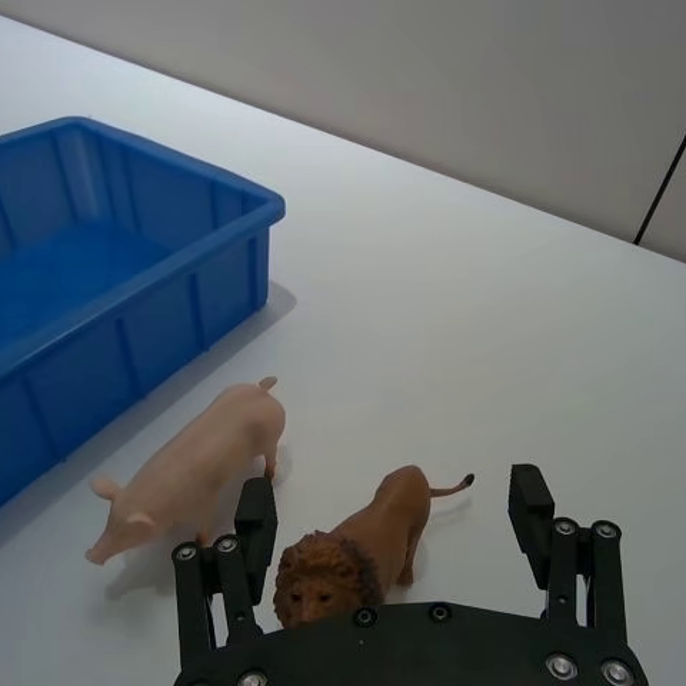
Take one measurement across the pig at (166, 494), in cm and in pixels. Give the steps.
Actual size ≈ 8.6 cm
Edges: (94, 543), (285, 415)
Size in the image = √((285 - 94)² + (543 - 415)²) = 230 px
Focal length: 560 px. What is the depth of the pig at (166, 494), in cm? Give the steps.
Depth = focal length × actual size / size in the image = 560 × 8.6 / 230 = 20.9 cm
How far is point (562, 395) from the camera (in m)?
0.338
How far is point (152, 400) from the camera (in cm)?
28.9
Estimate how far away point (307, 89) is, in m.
0.577
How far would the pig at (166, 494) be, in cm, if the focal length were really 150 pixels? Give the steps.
Depth = focal length × actual size / size in the image = 150 × 8.6 / 230 = 5.6 cm
